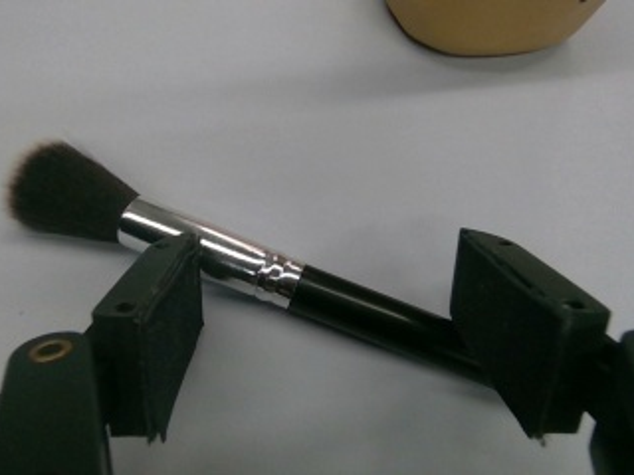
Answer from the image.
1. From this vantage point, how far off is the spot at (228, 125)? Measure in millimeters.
135 millimeters
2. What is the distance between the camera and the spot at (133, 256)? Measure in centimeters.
11.1 centimeters
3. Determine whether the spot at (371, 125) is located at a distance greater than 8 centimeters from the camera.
yes
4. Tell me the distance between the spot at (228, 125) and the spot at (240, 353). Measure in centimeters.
7.2 centimeters
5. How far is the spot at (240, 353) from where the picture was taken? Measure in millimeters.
104 millimeters
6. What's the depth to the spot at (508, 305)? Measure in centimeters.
7.7 centimeters
